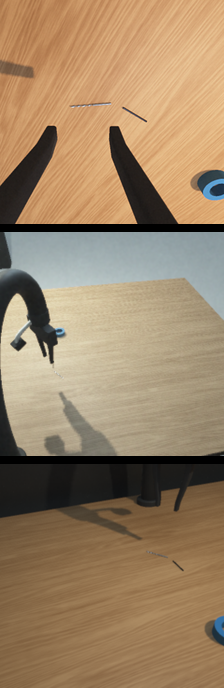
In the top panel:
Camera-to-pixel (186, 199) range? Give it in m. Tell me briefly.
Depth: 0.368 meters.
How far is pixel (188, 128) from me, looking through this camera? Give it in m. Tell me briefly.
It's 0.286 meters away.
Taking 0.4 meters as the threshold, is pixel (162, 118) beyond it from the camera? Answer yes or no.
No
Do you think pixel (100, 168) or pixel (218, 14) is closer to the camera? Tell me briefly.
Pixel (218, 14).
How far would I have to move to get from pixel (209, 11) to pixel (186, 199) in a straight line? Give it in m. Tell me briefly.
0.330 meters or so.
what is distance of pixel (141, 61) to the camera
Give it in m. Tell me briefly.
I'd estimate 0.228 meters.
